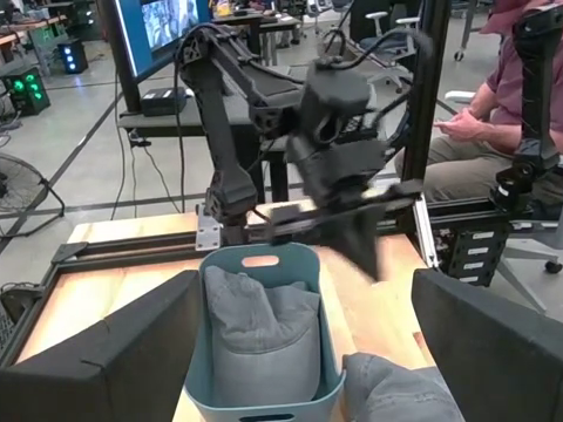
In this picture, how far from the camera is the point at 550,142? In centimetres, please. approximately 75.4 cm
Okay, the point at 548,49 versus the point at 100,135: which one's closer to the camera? the point at 548,49
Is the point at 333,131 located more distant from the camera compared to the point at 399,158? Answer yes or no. no
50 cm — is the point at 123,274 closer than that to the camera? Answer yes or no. no
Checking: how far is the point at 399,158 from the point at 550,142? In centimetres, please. approximately 28.4 cm
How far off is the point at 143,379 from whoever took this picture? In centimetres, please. approximately 6.9 cm
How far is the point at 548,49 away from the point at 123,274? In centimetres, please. approximately 88.5 cm
